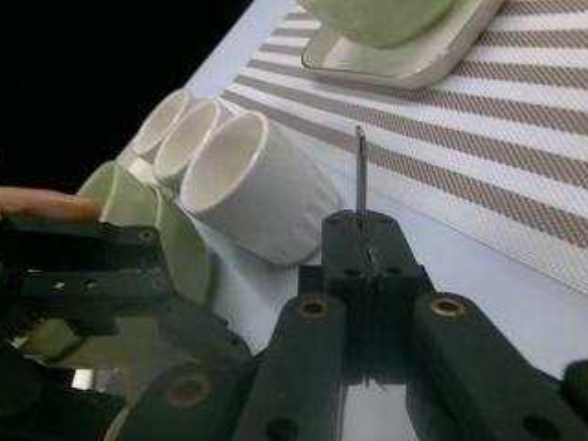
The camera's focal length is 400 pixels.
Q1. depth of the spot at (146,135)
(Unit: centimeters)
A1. Roughly 33.1 cm.

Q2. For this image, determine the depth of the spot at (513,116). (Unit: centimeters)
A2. Roughly 18.3 cm.

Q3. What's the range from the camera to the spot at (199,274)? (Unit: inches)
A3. Roughly 10.0 in.

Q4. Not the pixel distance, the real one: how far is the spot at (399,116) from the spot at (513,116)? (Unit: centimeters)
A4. Roughly 6.9 cm.

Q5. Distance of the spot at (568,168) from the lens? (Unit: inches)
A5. Roughly 6.0 in.

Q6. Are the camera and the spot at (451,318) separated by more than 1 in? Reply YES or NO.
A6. YES.

